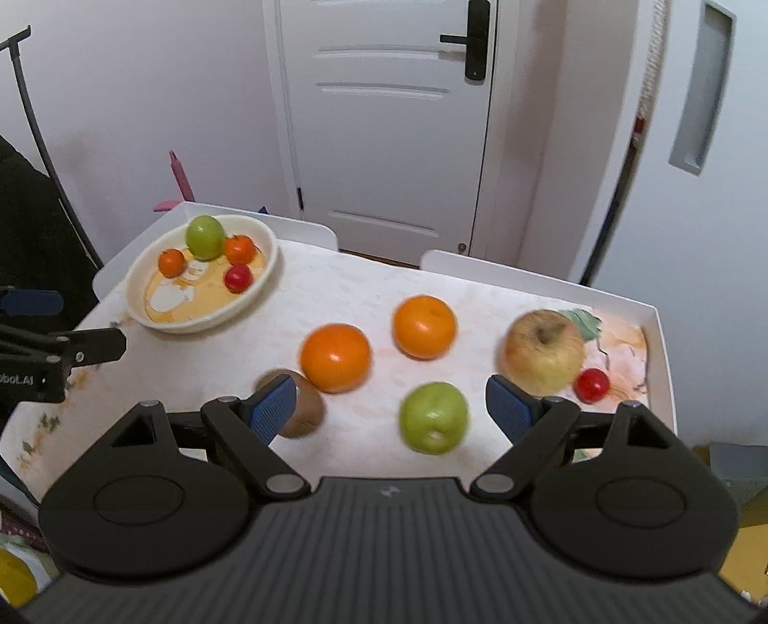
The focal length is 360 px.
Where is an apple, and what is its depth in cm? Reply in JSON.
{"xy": [436, 412], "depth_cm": 23.7}
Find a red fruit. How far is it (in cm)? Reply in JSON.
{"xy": [238, 278], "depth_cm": 36.6}
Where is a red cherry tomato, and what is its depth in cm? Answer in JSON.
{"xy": [593, 384], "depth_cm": 27.3}
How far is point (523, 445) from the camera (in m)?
0.070
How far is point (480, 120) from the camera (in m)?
1.037
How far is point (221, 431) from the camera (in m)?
0.073
